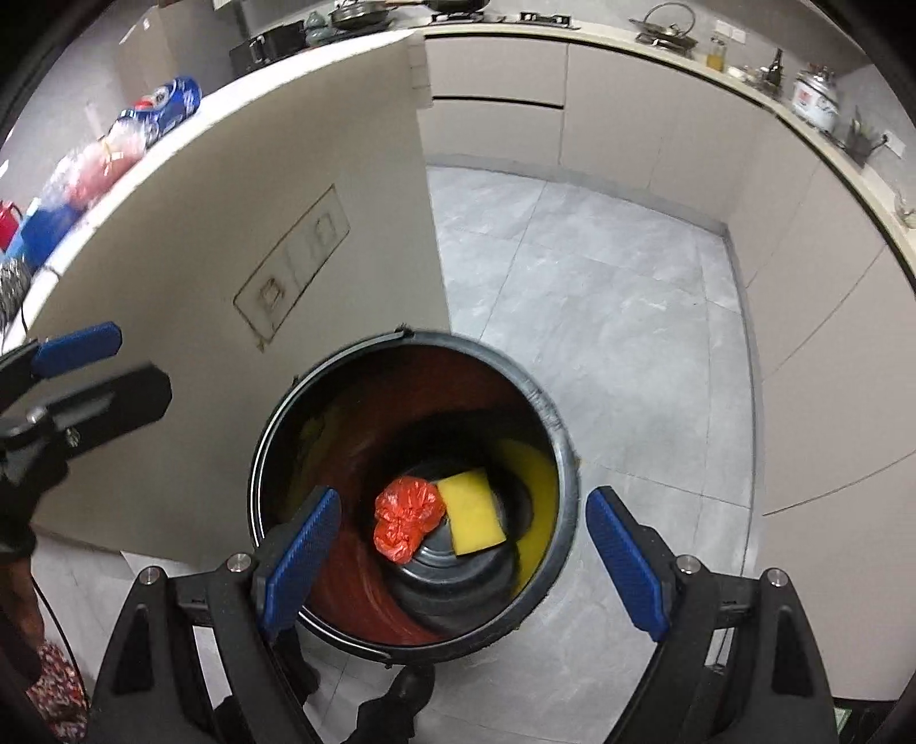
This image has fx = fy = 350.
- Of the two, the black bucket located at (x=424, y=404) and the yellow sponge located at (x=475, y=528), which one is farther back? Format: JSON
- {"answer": "yellow sponge"}
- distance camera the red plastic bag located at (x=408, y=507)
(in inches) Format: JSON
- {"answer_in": 17}
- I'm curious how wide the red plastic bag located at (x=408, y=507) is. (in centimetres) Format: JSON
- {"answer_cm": 8}
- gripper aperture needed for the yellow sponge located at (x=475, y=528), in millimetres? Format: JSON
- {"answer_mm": 60}
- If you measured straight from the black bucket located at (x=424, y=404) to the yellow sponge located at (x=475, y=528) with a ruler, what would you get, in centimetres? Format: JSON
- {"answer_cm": 18}
